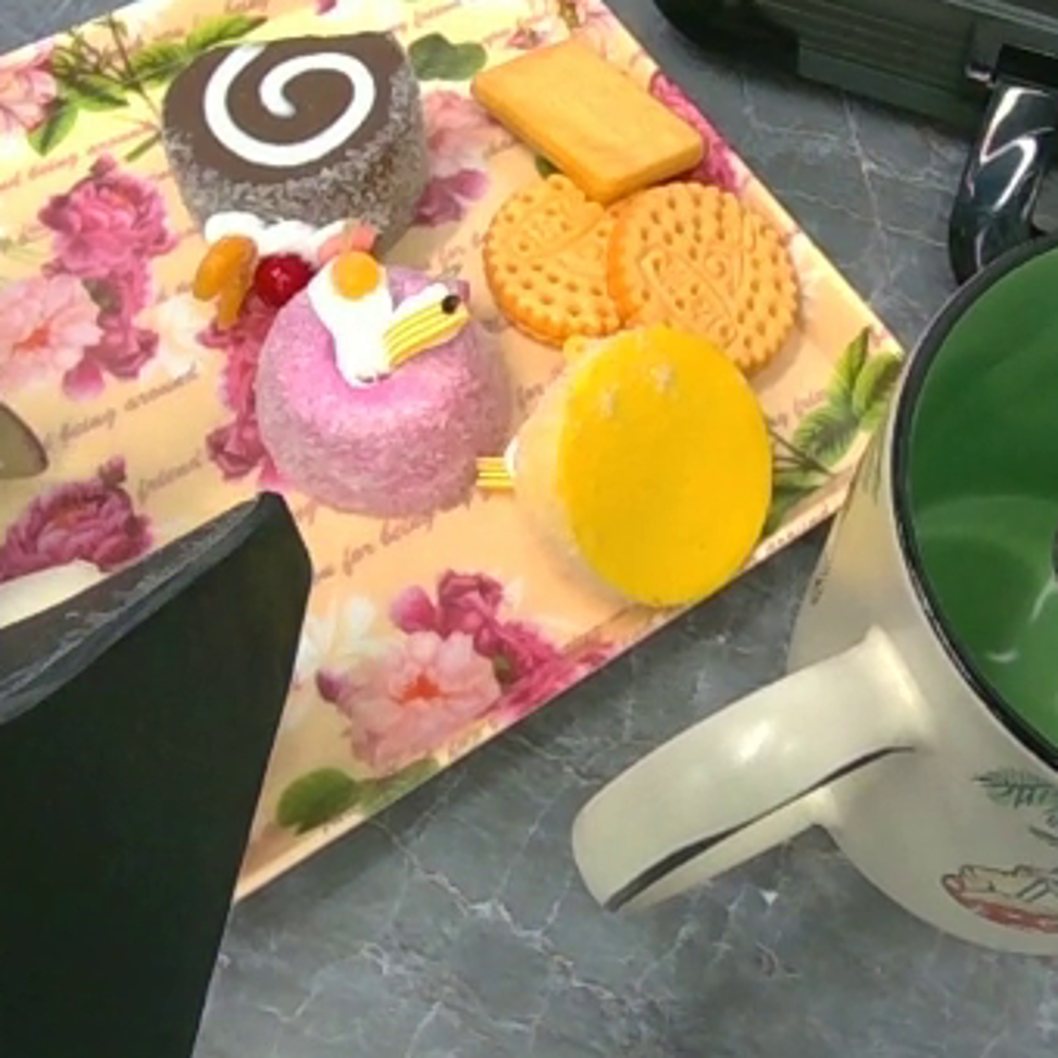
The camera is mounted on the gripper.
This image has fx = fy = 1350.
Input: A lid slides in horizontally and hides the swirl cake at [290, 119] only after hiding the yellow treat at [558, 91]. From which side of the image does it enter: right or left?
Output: right
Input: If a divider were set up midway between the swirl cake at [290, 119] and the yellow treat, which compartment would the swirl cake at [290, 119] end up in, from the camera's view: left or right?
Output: left
